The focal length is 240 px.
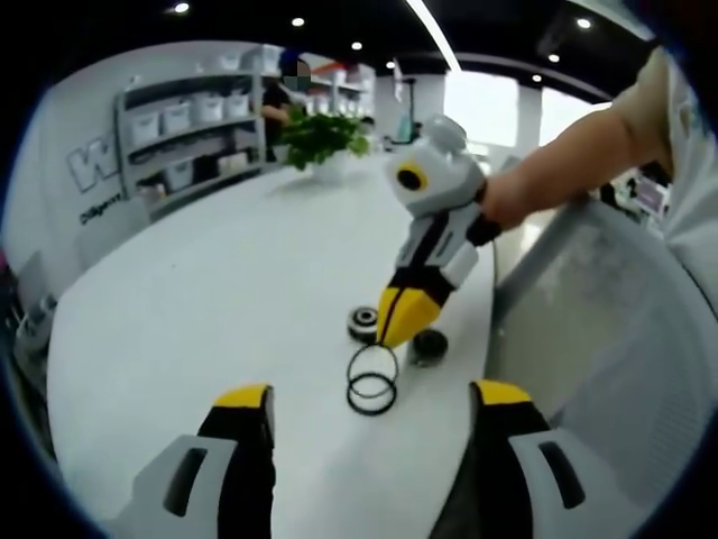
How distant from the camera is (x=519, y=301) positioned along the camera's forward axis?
0.961 feet

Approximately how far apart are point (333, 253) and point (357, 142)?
56.6 cm

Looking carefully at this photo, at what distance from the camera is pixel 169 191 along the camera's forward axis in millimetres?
1530

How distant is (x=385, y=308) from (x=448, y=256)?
0.07 meters

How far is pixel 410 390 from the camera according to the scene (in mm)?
205

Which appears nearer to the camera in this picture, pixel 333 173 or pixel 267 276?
pixel 267 276

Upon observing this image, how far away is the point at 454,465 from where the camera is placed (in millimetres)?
140

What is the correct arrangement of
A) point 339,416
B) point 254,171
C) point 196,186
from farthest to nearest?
1. point 254,171
2. point 196,186
3. point 339,416

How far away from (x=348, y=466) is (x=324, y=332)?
0.500ft

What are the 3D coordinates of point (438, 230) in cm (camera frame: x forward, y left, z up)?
(21.2, -6.5, 4.2)

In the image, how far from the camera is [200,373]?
0.680 ft

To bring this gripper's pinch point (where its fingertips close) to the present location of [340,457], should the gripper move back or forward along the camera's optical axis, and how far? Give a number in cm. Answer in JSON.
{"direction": "forward", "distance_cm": 3.7}

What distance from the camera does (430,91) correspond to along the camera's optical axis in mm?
3846

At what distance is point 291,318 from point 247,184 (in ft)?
3.36

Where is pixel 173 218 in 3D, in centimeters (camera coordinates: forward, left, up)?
(71.5, 79.3, 23.6)

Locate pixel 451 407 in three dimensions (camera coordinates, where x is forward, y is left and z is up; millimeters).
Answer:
(186, -77, -120)

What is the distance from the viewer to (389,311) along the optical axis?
185 mm

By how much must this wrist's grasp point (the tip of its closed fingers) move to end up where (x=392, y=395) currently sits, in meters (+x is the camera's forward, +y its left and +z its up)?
(0.086, -0.019, -0.052)

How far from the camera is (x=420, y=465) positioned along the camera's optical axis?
14.4 centimetres

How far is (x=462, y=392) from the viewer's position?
0.20m

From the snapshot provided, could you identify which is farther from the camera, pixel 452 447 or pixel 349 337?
pixel 349 337

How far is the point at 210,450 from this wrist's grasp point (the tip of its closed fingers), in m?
0.09

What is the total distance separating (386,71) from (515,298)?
5.53 meters

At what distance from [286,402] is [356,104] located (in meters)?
4.49

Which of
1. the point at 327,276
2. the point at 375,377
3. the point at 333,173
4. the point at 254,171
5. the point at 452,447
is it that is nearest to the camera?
the point at 452,447

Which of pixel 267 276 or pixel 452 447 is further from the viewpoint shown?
pixel 267 276

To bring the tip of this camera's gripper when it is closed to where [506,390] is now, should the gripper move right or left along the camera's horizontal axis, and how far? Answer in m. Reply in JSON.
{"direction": "right", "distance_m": 0.060}
